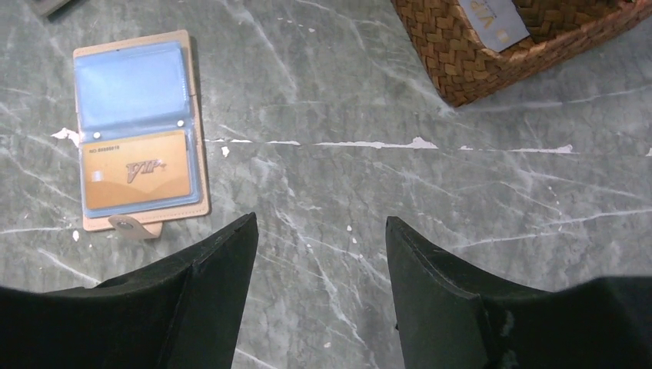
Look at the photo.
To tow the gold VIP card at (137,172) toward the nearer side edge of the picture, do you pull it right?
Answer:
no
Where should a text box go to avoid covering the basket at (607,17), left or right?
Answer:
left
